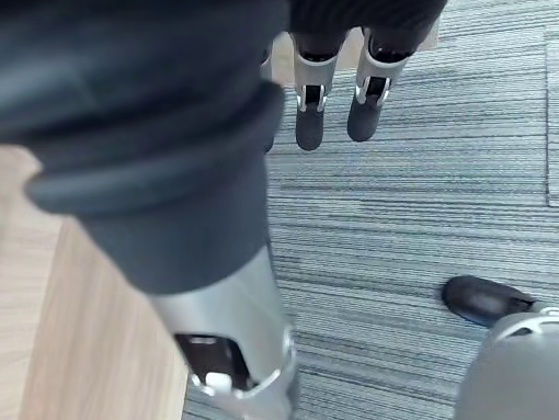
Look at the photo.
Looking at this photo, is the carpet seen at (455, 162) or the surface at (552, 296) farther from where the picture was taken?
The carpet seen at (455, 162)
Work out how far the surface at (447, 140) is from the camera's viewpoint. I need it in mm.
588 millimeters
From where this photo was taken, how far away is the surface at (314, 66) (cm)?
12.4 centimeters
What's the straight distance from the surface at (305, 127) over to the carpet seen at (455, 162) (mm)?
470 millimeters
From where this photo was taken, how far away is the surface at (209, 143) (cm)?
5.3 centimeters
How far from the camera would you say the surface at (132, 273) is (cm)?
7.3 centimeters
